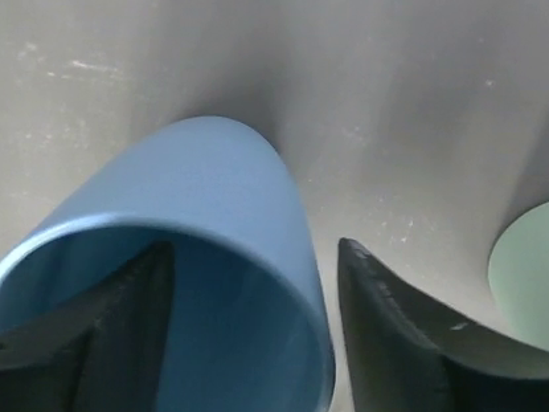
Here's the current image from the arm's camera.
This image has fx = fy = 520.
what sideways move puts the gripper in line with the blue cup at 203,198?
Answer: 10mm to the left or so.
